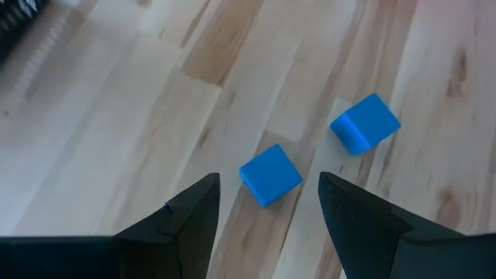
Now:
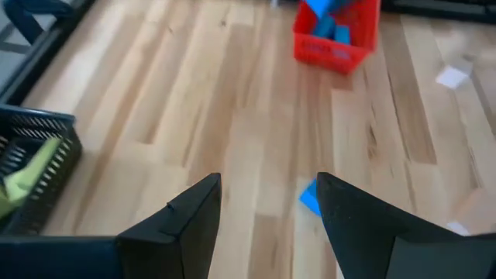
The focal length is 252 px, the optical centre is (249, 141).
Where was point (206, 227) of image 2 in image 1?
on the gripper
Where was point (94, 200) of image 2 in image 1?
[59, 64]
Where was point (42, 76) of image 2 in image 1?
out of view
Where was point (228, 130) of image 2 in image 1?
[255, 12]
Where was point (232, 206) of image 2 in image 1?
[235, 114]
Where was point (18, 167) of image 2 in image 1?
out of view
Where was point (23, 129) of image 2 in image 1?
out of view
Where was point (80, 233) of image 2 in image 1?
[36, 101]
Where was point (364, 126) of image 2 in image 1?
[454, 51]
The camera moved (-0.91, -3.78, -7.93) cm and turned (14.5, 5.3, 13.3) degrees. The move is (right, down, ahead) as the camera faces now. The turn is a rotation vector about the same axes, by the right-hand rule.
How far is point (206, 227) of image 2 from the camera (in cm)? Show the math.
In image 1: it moves with the camera, so can't triangulate
Depth ≈ 7.9 cm
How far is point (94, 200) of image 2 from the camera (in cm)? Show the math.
In image 1: (59, 64)
Lens distortion: small
With the camera's turn undone = (59, 64) rotated by (-14.5, -5.3, -13.3) degrees = (19, 176)
Disparity in x = 19 - 94 = -75 px
Pixels from centre = 19 - 249 = -230 px
Depth = (focal length × move right - pixels from centre × move ahead) / disparity = (252 × (-0.91) - (-230) × (-7.93)) / (-75) = (-229.32 - 1823.9) / (-75) = -2053.22 / (-75) = 27.4 cm
